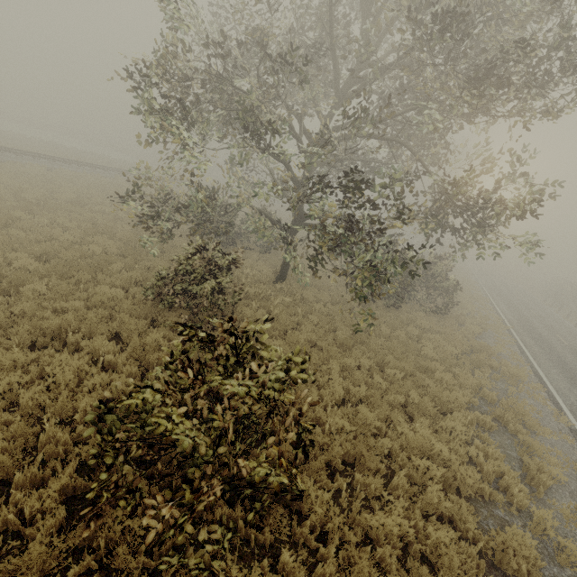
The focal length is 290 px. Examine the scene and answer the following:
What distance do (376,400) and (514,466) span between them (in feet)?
12.6

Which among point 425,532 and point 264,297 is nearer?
point 425,532

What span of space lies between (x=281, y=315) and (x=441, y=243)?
752cm

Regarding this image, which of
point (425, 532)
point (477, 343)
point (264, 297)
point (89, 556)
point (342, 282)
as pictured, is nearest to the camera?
point (89, 556)

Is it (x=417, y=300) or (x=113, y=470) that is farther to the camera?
(x=417, y=300)

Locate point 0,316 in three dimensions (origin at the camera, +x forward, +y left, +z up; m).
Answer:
(6.66, 6.65, -0.66)

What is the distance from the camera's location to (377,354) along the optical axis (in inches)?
406

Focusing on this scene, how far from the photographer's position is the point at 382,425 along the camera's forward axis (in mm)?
7250

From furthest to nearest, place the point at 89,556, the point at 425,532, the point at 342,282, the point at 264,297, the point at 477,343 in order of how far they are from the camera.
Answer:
the point at 342,282 → the point at 477,343 → the point at 264,297 → the point at 425,532 → the point at 89,556

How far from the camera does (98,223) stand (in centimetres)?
1481

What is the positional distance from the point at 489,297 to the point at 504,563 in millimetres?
28755

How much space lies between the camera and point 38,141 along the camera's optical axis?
34.2 meters

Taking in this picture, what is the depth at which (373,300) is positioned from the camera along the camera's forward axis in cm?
1484

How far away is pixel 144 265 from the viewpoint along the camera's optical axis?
11906 mm

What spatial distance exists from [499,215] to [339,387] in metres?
7.83

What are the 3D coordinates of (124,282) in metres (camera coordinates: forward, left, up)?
(10.07, 5.71, 0.20)

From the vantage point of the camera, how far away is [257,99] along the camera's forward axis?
9859 millimetres

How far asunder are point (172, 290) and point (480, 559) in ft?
29.8

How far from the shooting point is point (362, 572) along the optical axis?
411 centimetres

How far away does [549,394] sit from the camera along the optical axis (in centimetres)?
1190

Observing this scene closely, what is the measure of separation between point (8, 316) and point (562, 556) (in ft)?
41.2

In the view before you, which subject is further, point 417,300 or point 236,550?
point 417,300

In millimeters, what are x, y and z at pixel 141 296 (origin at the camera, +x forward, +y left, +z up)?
(9242, 4722, -245)
